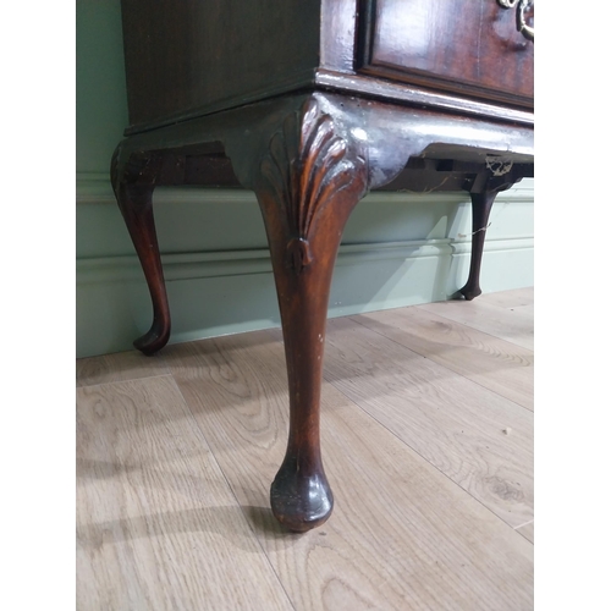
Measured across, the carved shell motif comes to 2.9 inches.
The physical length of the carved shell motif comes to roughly 4.9 inches.
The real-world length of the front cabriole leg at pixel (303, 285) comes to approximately 12.4 inches.
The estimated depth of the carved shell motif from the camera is 19.2 inches.
